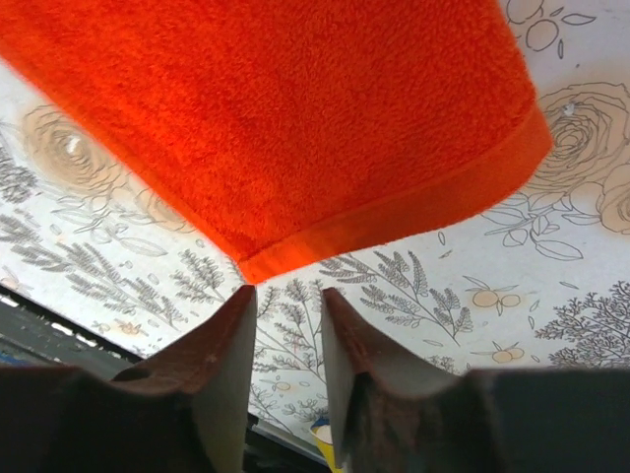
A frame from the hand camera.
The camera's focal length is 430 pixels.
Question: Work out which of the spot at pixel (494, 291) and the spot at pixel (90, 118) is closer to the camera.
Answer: The spot at pixel (90, 118).

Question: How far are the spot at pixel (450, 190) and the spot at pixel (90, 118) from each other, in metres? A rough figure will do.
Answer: Approx. 0.12 meters.

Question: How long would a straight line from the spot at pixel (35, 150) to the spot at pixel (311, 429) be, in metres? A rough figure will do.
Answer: Approx. 0.23 meters.

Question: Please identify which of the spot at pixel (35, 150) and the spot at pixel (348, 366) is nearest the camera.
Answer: The spot at pixel (348, 366).

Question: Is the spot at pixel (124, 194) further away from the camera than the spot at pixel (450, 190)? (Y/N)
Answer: Y.

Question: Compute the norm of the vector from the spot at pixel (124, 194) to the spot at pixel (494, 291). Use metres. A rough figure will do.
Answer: Approx. 0.16 meters.

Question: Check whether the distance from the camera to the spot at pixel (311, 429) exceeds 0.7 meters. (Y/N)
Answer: N.

